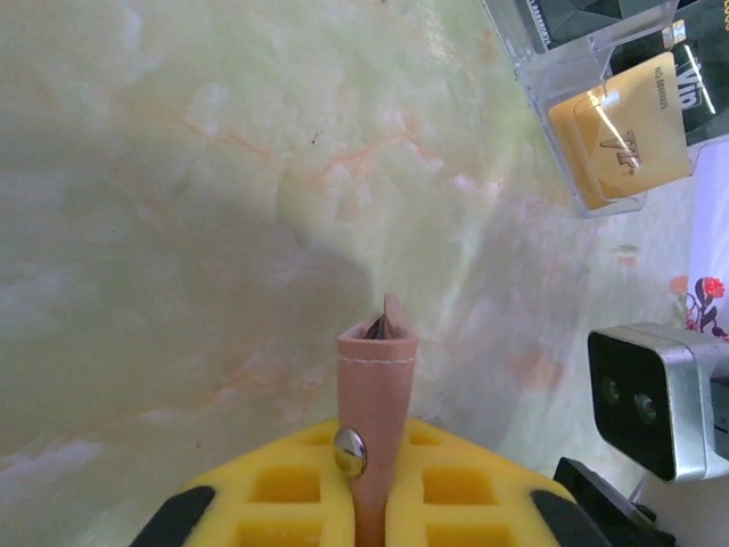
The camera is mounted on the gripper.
Operator: which of the surface at (658, 311) and the surface at (504, 25) does the camera see from farther away
Robot: I think the surface at (658, 311).
Operator: Between the surface at (44, 277) and the surface at (337, 94), which is at greater depth?
Robot: The surface at (337, 94) is the more distant one.
Operator: what is distance of the surface at (303, 88) to the camera
Robot: That's 116 millimetres.
Operator: Less than 200 millimetres from the camera: is that where the surface at (235, 247) is?
Robot: Yes.
Operator: Let me know the depth of the surface at (202, 442).
Robot: 102 millimetres from the camera.
Operator: Any idea how far the surface at (235, 247) is from the surface at (44, 277)?
Robot: approx 38 millimetres
Operator: distance from the surface at (337, 94) to the surface at (303, 88)?
Robot: I'd say 12 millimetres.
